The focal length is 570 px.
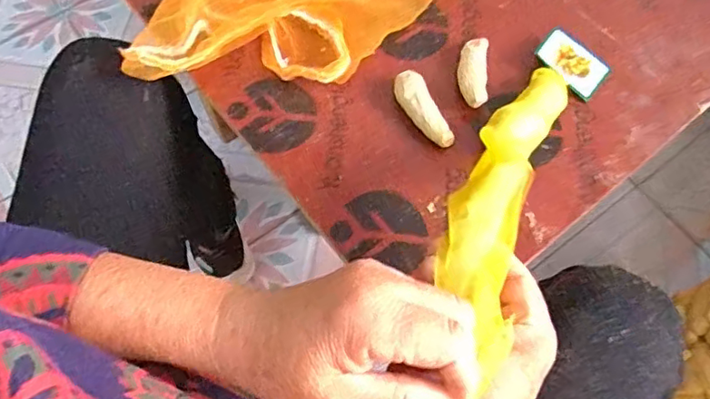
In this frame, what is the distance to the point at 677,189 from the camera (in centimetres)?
99.5

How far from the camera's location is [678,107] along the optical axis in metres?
0.484

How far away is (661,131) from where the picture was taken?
471 mm

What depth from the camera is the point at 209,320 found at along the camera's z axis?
27.0cm

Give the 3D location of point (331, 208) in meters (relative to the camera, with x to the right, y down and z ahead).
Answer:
(-0.018, 0.007, 0.439)

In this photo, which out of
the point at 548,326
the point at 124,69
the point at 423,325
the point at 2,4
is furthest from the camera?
the point at 2,4

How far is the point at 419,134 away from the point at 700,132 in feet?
2.718

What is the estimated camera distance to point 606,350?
0.396 meters

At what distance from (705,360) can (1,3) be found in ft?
4.385

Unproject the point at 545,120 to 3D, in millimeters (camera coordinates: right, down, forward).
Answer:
(150, -63, 454)

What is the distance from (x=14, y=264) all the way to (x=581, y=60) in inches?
17.52

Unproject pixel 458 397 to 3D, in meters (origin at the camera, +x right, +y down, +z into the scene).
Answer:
(0.046, 0.089, 0.257)

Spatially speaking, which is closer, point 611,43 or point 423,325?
point 423,325

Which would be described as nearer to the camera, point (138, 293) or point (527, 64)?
point (138, 293)

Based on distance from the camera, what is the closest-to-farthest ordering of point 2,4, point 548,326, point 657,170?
1. point 548,326
2. point 657,170
3. point 2,4

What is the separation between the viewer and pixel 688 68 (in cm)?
50.1

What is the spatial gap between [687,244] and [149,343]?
3.125ft

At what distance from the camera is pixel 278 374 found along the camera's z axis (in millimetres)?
249

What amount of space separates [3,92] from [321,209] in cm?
86.2

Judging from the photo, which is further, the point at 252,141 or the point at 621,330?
the point at 252,141

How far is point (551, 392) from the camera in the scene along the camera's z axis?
39.3 cm

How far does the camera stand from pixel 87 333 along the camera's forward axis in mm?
272

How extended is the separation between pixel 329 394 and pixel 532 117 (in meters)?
0.293
